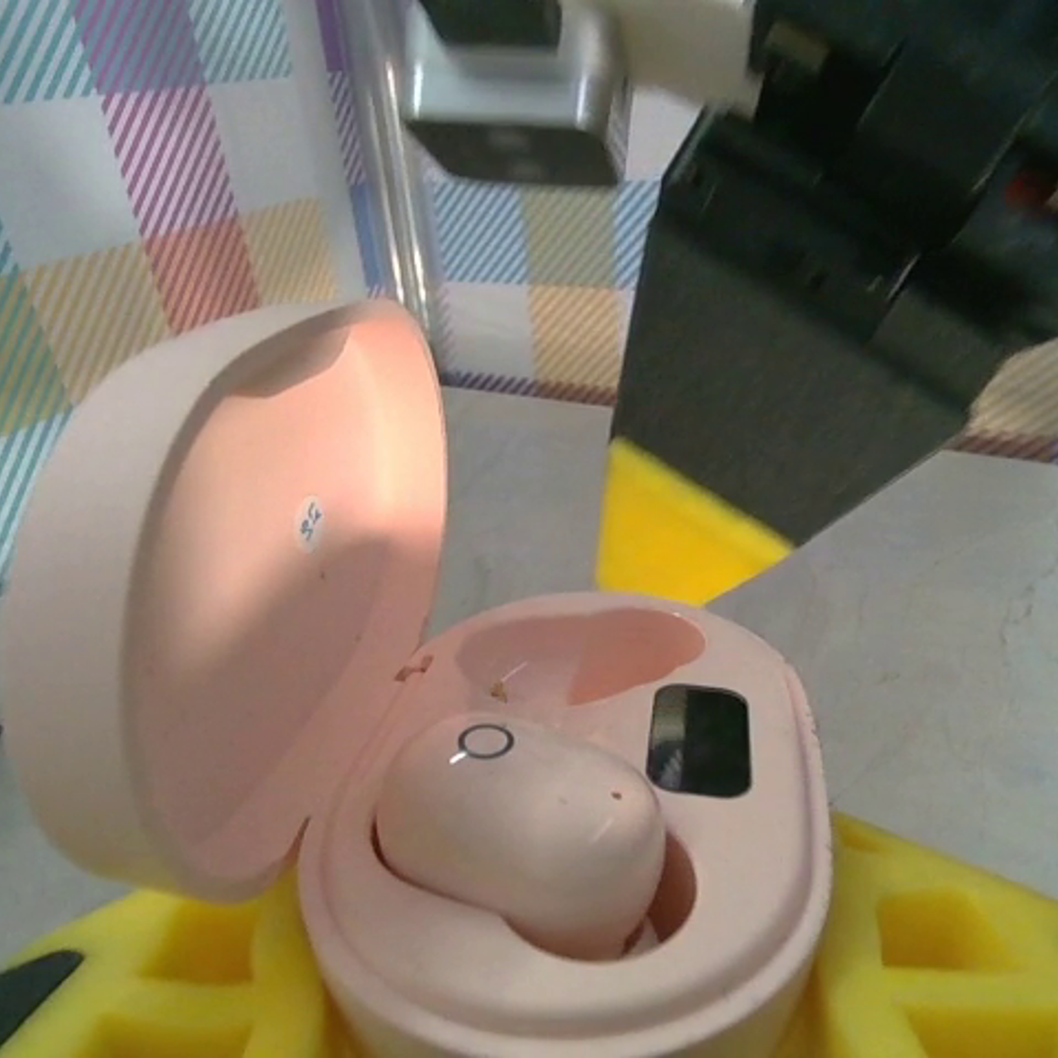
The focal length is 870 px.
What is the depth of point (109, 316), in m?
0.569
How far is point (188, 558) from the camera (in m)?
0.062
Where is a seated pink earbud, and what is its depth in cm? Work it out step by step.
Position in the image: (510, 816)
Edge pixels: (396, 760), (656, 890)
Apparent span = √((656 - 396)² + (890 - 760)²) = 291 px
Actual span ≈ 2.0 cm
Depth = focal length · actual span / apparent span = 870 · 2.0 / 291 = 6.0 cm
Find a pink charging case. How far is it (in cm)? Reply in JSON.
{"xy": [221, 673], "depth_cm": 6.6}
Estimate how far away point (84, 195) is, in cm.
54.3
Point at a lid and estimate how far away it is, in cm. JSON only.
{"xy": [225, 552], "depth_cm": 6.8}
